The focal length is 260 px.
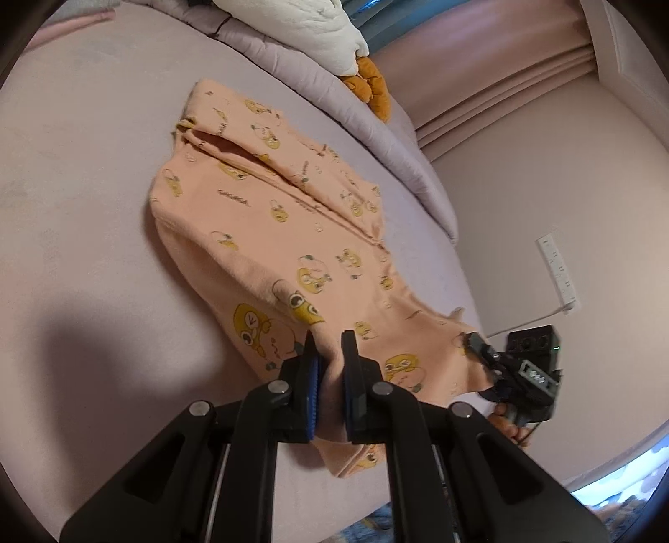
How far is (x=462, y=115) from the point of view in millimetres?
1115

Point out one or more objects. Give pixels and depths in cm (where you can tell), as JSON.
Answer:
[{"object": "rolled lilac quilt", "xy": [335, 96], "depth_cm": 47.1}, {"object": "pale pink bed sheet", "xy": [84, 176]}]

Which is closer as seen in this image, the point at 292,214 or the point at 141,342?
the point at 141,342

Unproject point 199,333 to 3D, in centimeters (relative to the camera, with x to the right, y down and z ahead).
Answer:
(-8.7, 3.8, 14.5)

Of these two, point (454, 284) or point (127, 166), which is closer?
point (127, 166)

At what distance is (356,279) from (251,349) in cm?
19.0

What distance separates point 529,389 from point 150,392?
0.28 metres

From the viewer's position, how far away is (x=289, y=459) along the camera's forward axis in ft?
0.49

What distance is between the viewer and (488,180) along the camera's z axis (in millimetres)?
1146

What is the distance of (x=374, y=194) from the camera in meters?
0.44

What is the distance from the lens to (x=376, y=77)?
57.8 cm

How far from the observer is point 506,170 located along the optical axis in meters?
1.08

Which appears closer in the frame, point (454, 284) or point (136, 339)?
point (136, 339)

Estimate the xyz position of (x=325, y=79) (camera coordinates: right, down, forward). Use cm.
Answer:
(-2.1, -42.6, 44.6)

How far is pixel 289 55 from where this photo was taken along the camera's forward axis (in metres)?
0.39

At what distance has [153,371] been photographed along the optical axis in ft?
0.37

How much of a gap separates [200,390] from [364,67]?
79.9 centimetres

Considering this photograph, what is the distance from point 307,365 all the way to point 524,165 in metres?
1.51
